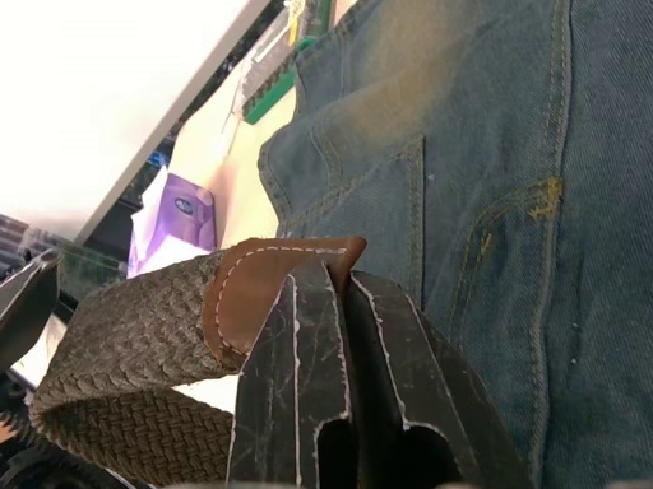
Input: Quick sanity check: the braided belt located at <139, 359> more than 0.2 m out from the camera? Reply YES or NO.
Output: NO
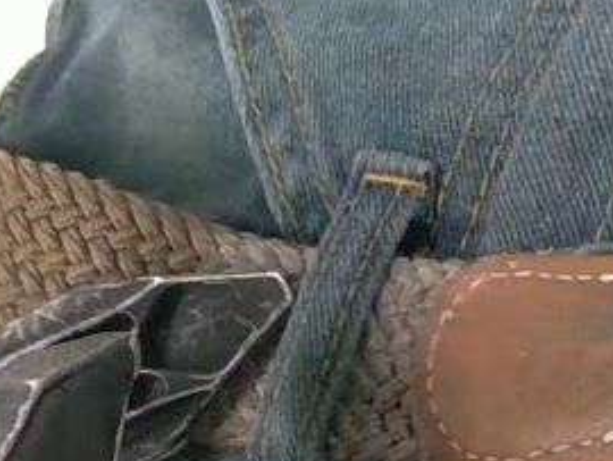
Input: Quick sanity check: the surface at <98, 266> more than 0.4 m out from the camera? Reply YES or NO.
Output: NO
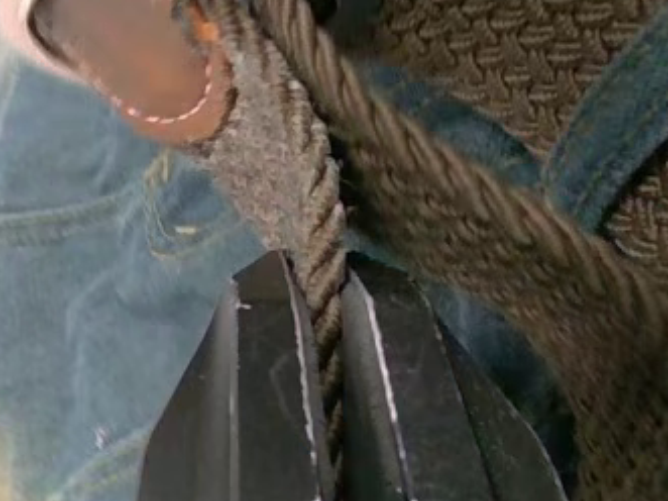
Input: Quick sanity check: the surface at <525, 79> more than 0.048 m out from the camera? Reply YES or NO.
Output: YES
